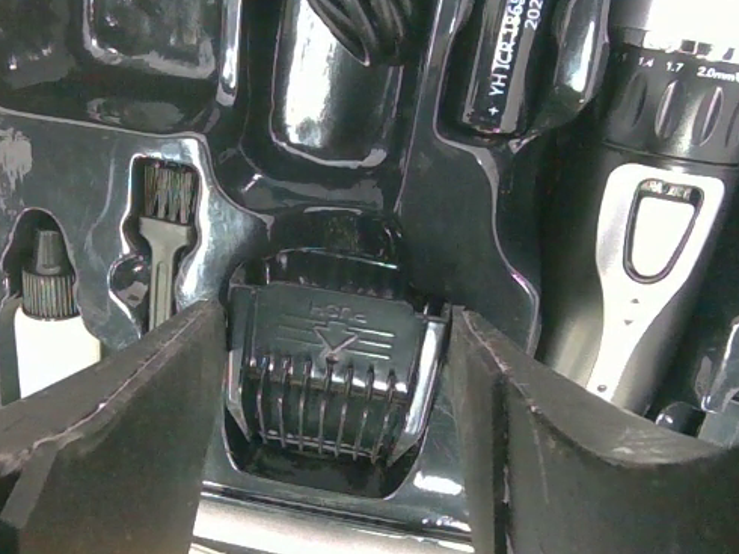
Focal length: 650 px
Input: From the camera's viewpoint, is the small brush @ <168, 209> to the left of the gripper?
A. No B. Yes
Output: B.
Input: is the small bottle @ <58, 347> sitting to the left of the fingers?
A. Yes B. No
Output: A.
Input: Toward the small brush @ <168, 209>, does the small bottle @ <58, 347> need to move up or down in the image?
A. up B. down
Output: A.
